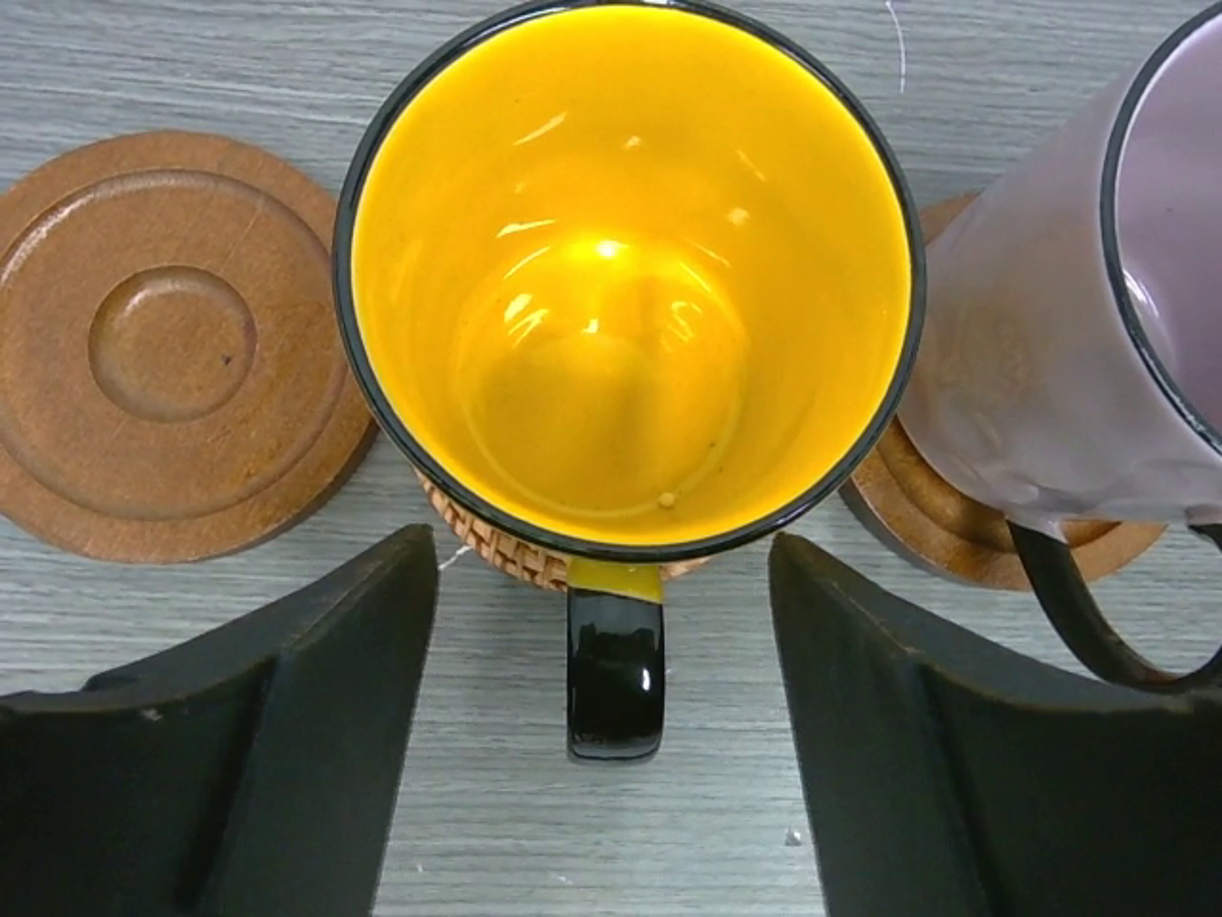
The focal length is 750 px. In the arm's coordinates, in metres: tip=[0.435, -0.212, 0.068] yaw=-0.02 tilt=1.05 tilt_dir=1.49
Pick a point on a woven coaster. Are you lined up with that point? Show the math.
Woven coaster: pixel (548, 574)
Spot straight below the gripper: (600, 546)
Offset right in the picture ≈ -0.009 m
Offset up in the picture ≈ -0.005 m
Picture right, in the arm's axes = (cos(yaw), sin(yaw)) = (cos(-0.02), sin(-0.02)) = (1.000, -0.020)
Picture up, in the arm's axes = (-sin(yaw), cos(yaw)) = (0.020, 1.000)
Move = offset right × picture right + offset up × picture up = -0.009 × (1.000, -0.020) + (-0.005) × (0.020, 1.000) = (-0.009, -0.005) m
New position = tip + move = (0.435, -0.212) + (-0.009, -0.005) = (0.426, -0.217) m
Distance to move = √((-0.009)² + (-0.005)²) = 0.010 m
Lined up (within 0.02 m)? 0.010 < 0.02, so yes
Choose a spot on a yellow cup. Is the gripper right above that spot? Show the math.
Yellow cup: pixel (631, 148)
Spot straight below the gripper: (600, 546)
Offset right in the picture ≈ 0.003 m
Offset up in the picture ≈ 0.071 m
Picture right, in the arm's axes = (cos(yaw), sin(yaw)) = (cos(-0.02), sin(-0.02)) = (1.000, -0.020)
Picture up, in the arm's axes = (-sin(yaw), cos(yaw)) = (0.020, 1.000)
Move = offset right × picture right + offset up × picture up = 0.003 × (1.000, -0.020) + 0.071 × (0.020, 1.000) = (0.004, 0.071) m
New position = tip + move = (0.435, -0.212) + (0.004, 0.071) = (0.439, -0.141) m
Distance to move = √(0.004² + 0.071²) = 0.071 m
Lined up (within 0.02 m)? 0.071 ≥ 0.02, so no
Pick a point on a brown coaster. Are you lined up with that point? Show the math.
Brown coaster: pixel (184, 411)
Spot straight below the gripper: (600, 546)
Offset right in the picture ≈ -0.101 m
Offset up in the picture ≈ 0.034 m
Picture right, in the arm's axes = (cos(yaw), sin(yaw)) = (cos(-0.02), sin(-0.02)) = (1.000, -0.020)
Picture up, in the arm's axes = (-sin(yaw), cos(yaw)) = (0.020, 1.000)
Move = offset right × picture right + offset up × picture up = -0.101 × (1.000, -0.020) + 0.034 × (0.020, 1.000) = (-0.100, 0.036) m
New position = tip + move = (0.435, -0.212) + (-0.100, 0.036) = (0.335, -0.176) m
Distance to move = √((-0.100)² + 0.036²) = 0.106 m
Lined up (within 0.02 m)? 0.106 ≥ 0.02, so no
